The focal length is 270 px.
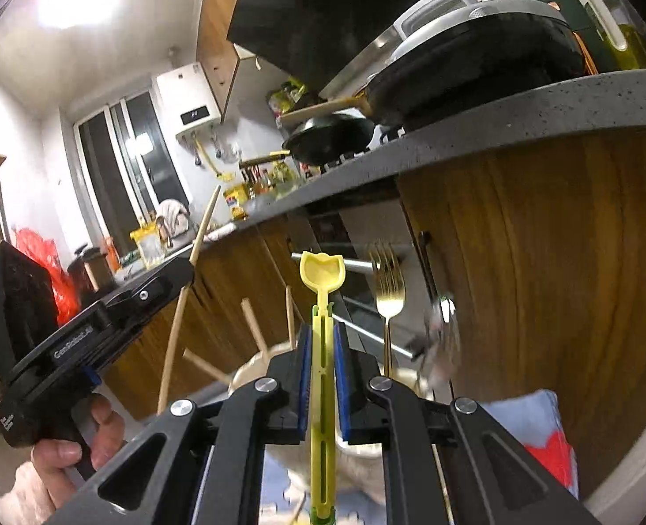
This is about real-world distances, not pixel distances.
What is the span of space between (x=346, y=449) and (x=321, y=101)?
1.435 m

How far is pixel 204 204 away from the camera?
1.692 metres

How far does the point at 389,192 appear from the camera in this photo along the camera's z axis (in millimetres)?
429

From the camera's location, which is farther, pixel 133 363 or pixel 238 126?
pixel 238 126

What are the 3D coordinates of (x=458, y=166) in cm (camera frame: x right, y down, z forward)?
(16.1, -11.4, 28.0)

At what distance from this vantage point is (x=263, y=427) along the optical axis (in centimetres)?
6.6

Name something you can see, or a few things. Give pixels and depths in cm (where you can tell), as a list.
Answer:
- gold fork (386, 286): 21.6 cm
- blue cartoon cloth (535, 423)
- green-and-yellow toy utensil (323, 448): 8.7 cm
- yellow toy shovel (322, 273): 14.7 cm

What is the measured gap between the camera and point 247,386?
0.076 m

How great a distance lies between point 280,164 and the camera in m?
1.604

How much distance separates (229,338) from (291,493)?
120.2 centimetres

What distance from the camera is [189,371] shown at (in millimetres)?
1231

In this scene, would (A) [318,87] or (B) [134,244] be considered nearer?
(A) [318,87]

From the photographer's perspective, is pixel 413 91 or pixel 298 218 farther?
pixel 298 218

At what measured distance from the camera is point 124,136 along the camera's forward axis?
1.515 meters

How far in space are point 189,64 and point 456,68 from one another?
2090 millimetres

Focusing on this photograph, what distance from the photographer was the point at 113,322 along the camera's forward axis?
10.7cm

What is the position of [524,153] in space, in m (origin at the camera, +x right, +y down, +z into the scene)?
(0.199, -0.108, 0.198)

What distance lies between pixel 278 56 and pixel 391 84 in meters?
1.097
